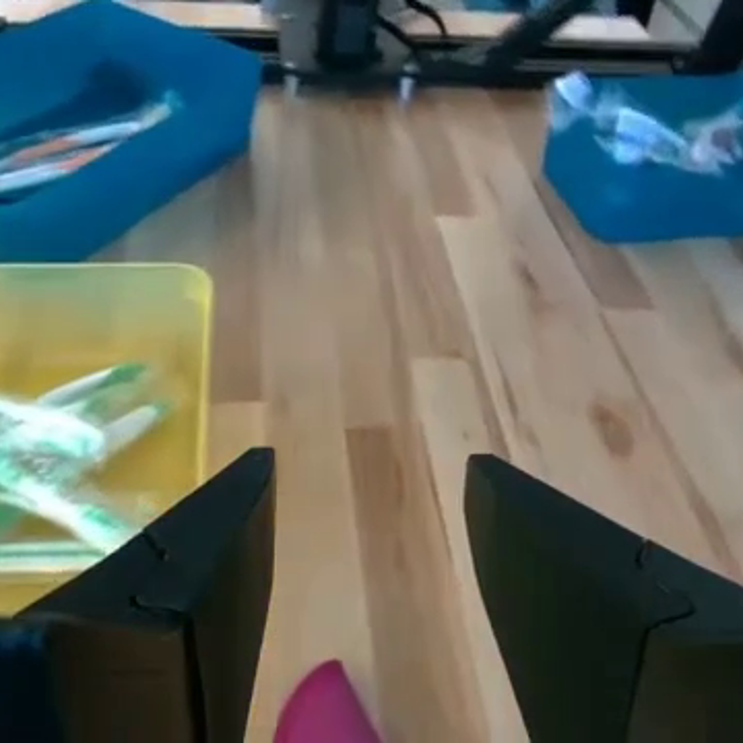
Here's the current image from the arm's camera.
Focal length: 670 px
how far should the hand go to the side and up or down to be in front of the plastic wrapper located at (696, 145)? 23.4cm right and 5.0cm up, roughly.
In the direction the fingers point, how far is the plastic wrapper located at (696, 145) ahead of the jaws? It's 35.4cm.
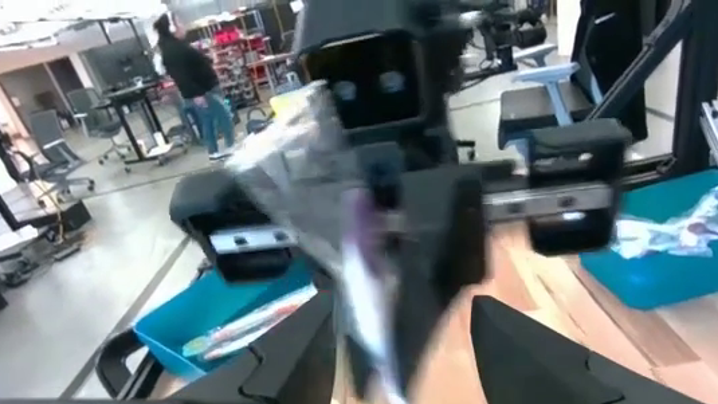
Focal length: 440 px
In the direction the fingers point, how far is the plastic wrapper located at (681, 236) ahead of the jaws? It's 25.2cm.
